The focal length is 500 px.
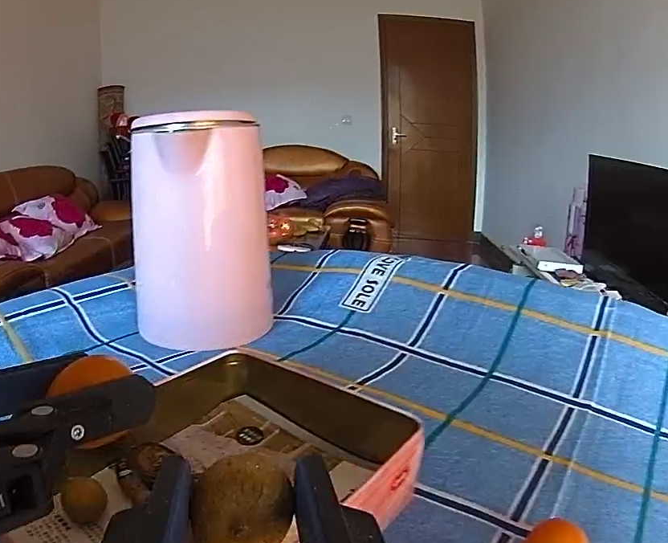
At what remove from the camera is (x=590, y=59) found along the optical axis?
217.6 centimetres

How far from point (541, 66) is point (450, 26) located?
4.997ft

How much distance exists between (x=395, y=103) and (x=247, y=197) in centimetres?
416.8

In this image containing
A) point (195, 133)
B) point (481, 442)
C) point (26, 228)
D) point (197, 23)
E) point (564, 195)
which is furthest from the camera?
point (197, 23)

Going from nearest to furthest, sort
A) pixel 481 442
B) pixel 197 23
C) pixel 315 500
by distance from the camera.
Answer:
1. pixel 315 500
2. pixel 481 442
3. pixel 197 23

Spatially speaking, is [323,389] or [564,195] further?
[564,195]

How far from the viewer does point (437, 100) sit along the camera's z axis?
427.8cm

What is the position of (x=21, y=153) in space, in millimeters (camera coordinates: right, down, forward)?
(-2255, -965, 3074)

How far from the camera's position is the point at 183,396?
29.9 centimetres

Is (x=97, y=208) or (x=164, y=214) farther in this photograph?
(x=97, y=208)

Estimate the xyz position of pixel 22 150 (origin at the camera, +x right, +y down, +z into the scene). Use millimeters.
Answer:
(-2255, -995, 3093)

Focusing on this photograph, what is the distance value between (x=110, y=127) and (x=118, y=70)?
626mm

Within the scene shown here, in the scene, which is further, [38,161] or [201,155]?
[38,161]

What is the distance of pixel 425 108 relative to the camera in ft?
14.078

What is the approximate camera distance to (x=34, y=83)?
316.7 centimetres

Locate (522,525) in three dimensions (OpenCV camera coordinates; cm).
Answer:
(11.0, 13.2, 23.2)

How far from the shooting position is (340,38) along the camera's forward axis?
4087 mm

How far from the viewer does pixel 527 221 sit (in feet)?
10.929

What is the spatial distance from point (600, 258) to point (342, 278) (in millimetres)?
1775

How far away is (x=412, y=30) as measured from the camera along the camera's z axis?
4.093 metres

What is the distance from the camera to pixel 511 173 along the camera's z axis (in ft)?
11.968

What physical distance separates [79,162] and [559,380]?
4.338 m

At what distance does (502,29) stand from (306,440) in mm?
4135
